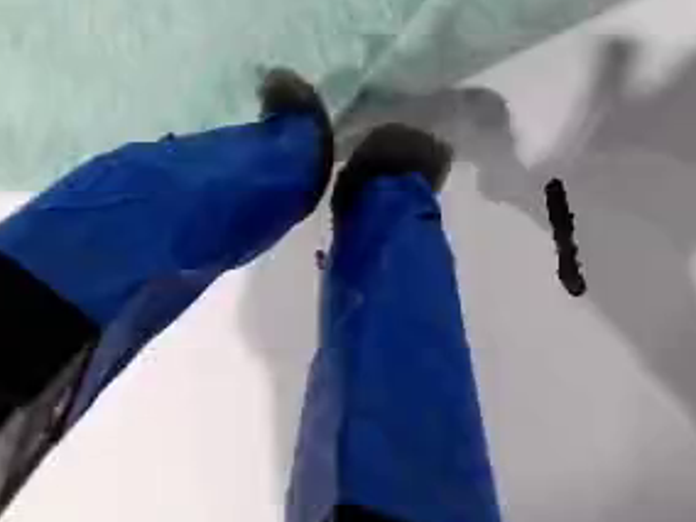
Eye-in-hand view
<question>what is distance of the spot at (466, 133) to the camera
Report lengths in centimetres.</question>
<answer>14.1 centimetres</answer>
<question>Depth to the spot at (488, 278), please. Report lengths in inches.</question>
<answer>5.7 inches</answer>
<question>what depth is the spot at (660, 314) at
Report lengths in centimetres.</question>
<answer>13.4 centimetres</answer>
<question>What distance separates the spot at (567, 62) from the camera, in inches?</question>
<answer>5.3 inches</answer>
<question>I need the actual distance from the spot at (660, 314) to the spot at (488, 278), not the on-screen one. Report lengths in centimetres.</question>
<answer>2.1 centimetres</answer>
